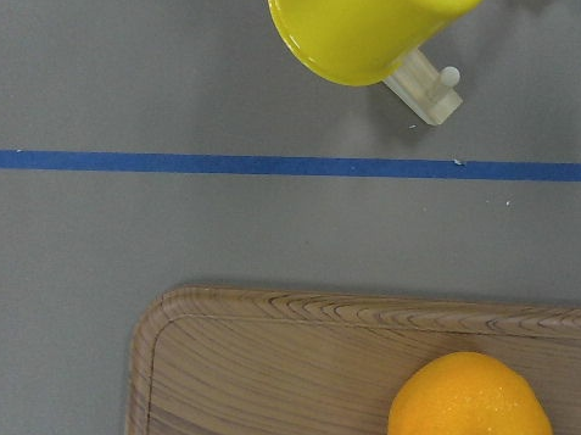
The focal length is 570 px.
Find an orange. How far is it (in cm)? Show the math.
Position in the image: (470, 433)
Edges: (389, 423), (549, 423)
Apparent size = 549 - 389 = 160 px
Physical size ~ 7.3 cm
Depth = focal length * physical size / apparent size = 570 * 7.3 / 160 = 26.0 cm
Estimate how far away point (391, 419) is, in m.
0.27
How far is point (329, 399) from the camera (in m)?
0.30
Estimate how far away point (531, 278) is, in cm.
31.4
